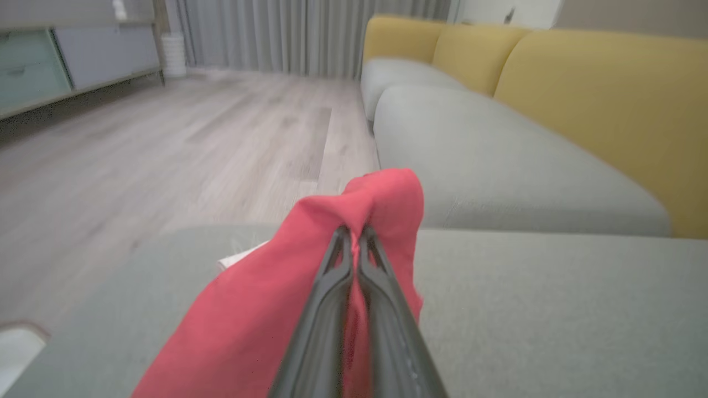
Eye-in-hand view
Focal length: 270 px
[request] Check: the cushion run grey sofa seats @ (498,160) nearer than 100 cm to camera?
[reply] Yep.
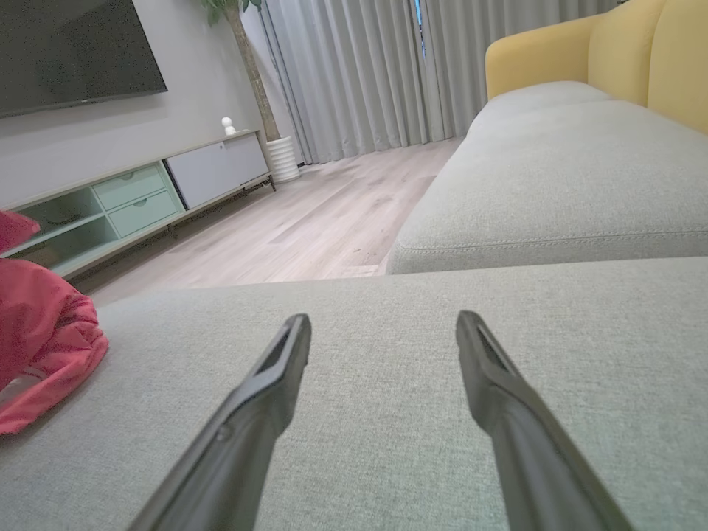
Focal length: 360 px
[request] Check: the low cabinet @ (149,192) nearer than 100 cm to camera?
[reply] Nope.
